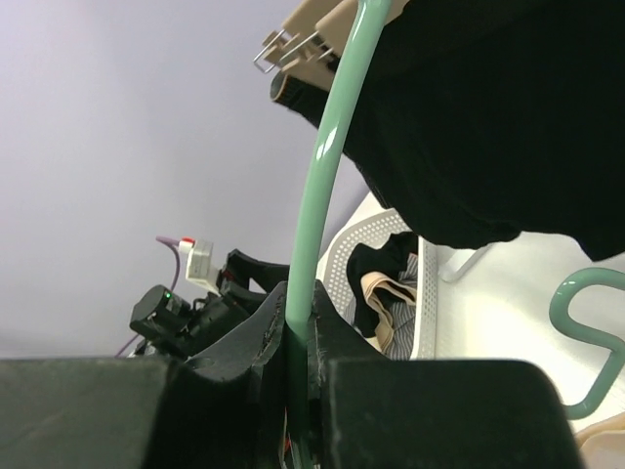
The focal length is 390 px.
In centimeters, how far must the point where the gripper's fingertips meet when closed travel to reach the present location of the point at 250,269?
45.7

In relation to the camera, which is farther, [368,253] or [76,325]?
[76,325]

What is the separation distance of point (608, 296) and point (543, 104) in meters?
0.354

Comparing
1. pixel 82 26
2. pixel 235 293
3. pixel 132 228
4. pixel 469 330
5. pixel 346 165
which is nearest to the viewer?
pixel 235 293

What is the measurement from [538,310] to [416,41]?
0.443 metres

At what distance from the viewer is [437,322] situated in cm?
64.5

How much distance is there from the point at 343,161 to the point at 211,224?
347 mm

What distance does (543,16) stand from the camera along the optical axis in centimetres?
22.4

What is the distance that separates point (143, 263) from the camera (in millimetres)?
839

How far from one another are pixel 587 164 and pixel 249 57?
0.665m

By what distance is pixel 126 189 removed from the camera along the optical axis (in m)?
0.772

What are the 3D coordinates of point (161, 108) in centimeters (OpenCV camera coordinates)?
(-29.6, -24.9, 74.4)

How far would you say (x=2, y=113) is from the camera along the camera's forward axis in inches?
25.73

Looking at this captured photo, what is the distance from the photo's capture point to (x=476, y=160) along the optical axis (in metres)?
0.307

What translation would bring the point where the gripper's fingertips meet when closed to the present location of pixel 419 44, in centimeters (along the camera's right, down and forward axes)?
(7.4, -14.6, 10.3)

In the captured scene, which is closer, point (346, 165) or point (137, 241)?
point (137, 241)

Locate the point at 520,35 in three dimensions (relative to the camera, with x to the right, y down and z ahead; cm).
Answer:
(12.7, -12.4, 23.4)

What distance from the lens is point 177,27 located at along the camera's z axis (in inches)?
27.71

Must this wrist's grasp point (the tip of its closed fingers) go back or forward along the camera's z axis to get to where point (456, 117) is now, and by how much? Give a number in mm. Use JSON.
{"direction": "forward", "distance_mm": 137}

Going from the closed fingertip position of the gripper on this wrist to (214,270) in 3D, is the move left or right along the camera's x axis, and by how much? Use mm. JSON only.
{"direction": "left", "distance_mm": 136}

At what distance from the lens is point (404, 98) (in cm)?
28.9

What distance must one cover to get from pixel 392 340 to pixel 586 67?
49.9 cm

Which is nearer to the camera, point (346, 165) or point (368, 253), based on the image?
point (368, 253)

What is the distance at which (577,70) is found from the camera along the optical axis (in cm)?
23.9

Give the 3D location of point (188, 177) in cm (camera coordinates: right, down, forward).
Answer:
(-26.4, -12.6, 81.2)

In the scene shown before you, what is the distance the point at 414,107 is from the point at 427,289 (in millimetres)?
394

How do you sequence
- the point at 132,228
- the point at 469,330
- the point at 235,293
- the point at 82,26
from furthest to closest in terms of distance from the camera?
the point at 132,228
the point at 82,26
the point at 469,330
the point at 235,293
